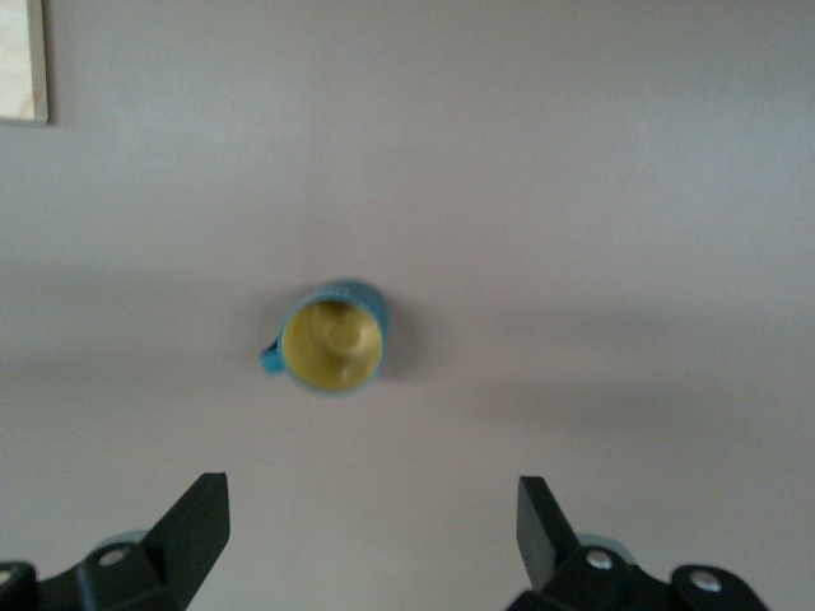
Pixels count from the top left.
In this image, how far are the gripper's fingertips from the cup at (329, 344) (centimeters)? Round it. Answer in a sentence.
From the end effector fingertips to the cup at (329, 344) it is 31 cm.
